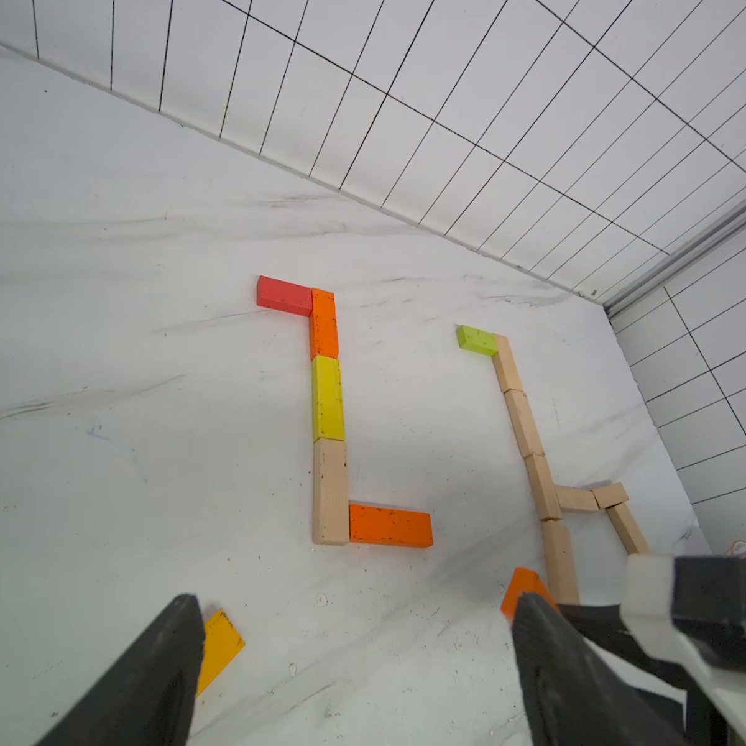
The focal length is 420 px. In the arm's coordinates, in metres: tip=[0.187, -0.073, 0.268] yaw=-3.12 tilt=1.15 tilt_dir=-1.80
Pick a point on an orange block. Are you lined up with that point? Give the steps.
Orange block: at (391, 526)
Spot straight below the gripper: (163, 663)
Error right in the picture: about 0.175 m
Error up in the picture: about 0.103 m
Picture right, in the arm's axes = (cos(yaw), sin(yaw)) = (cos(-3.12), sin(-3.12)) = (-1.000, -0.022)
Picture up, in the arm's axes = (-sin(yaw), cos(yaw)) = (0.022, -1.000)
Move = error right * picture right + error up * picture up = 0.175 * (-1.000, -0.022) + 0.103 * (0.022, -1.000) = (-0.173, -0.107) m
Target = tip + move = (0.187, -0.073) + (-0.173, -0.107) = (0.014, -0.180) m
Length of the move = sqrt((-0.173)^2 + (-0.107)^2) = 0.203 m
Lined up (within 0.02 m)? 0.203 >= 0.02, so no
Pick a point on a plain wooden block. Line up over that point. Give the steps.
Plain wooden block: at (329, 475)
Spot straight below the gripper: (163, 663)
Error right in the picture: about 0.109 m
Error up in the picture: about 0.138 m
Picture right, in the arm's axes = (cos(yaw), sin(yaw)) = (cos(-3.12), sin(-3.12)) = (-1.000, -0.022)
Picture up, in the arm's axes = (-sin(yaw), cos(yaw)) = (0.022, -1.000)
Move = error right * picture right + error up * picture up = 0.109 * (-1.000, -0.022) + 0.138 * (0.022, -1.000) = (-0.106, -0.140) m
Target = tip + move = (0.187, -0.073) + (-0.106, -0.140) = (0.081, -0.213) m
Length of the move = sqrt((-0.106)^2 + (-0.140)^2) = 0.176 m
Lined up before moving (within 0.02 m)? 0.176 >= 0.02, so no
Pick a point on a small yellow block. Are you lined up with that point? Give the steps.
Small yellow block: at (325, 366)
Spot straight below the gripper: (163, 663)
Error right in the picture: about 0.098 m
Error up in the picture: about 0.246 m
Picture right, in the arm's axes = (cos(yaw), sin(yaw)) = (cos(-3.12), sin(-3.12)) = (-1.000, -0.022)
Picture up, in the arm's axes = (-sin(yaw), cos(yaw)) = (0.022, -1.000)
Move = error right * picture right + error up * picture up = 0.098 * (-1.000, -0.022) + 0.246 * (0.022, -1.000) = (-0.093, -0.248) m
Target = tip + move = (0.187, -0.073) + (-0.093, -0.248) = (0.094, -0.321) m
Length of the move = sqrt((-0.093)^2 + (-0.248)^2) = 0.265 m
Lined up (within 0.02 m)? 0.265 >= 0.02, so no
